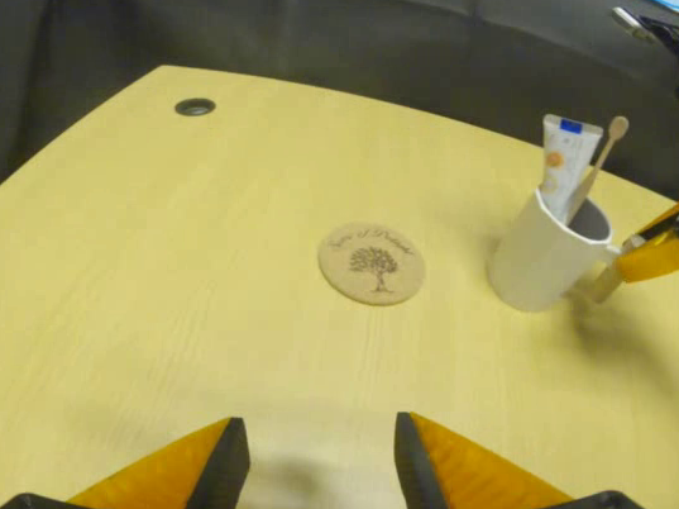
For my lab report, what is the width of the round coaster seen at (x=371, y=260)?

10.1 cm

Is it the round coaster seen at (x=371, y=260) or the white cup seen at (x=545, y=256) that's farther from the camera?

the round coaster

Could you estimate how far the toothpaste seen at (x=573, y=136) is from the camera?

28.2 cm

